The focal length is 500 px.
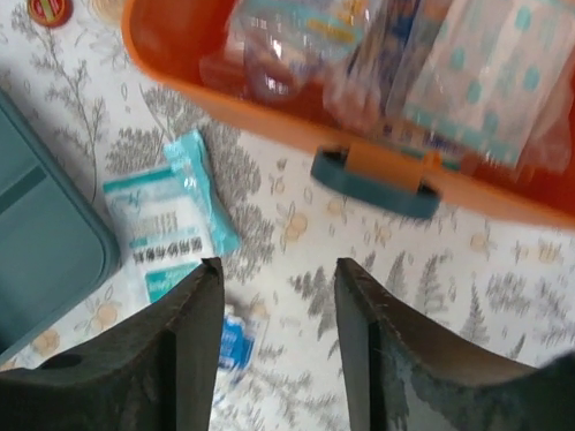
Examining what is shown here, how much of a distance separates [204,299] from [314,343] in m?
0.204

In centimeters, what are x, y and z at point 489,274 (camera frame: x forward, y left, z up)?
(30.2, -12.2, -3.6)

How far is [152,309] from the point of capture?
0.332ft

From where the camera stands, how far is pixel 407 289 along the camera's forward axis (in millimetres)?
304

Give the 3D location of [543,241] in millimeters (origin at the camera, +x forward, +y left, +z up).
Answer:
(300, -154, -16)

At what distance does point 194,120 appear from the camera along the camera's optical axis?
1.000 feet

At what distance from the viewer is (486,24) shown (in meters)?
0.257

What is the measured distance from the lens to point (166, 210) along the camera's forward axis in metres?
0.305

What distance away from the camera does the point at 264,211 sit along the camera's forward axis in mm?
305

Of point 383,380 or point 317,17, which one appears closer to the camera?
point 383,380

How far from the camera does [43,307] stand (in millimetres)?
311

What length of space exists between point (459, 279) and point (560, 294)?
2.41 inches

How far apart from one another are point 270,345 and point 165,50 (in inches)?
7.19

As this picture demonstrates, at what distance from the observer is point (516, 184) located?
0.265m

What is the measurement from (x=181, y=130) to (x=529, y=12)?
0.203 m

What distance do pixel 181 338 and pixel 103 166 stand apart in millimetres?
244

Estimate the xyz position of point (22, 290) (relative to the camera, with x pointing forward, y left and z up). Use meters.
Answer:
(0.311, 0.167, -0.048)

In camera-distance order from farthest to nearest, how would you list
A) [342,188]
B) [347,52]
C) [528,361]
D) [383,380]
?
[528,361] > [347,52] > [342,188] > [383,380]

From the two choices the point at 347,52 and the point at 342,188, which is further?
the point at 347,52

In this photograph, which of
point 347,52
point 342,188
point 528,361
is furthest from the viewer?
point 528,361

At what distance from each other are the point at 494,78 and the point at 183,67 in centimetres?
16.0

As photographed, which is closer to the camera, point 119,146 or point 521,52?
point 521,52

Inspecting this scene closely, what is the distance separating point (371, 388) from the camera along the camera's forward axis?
0.092 meters
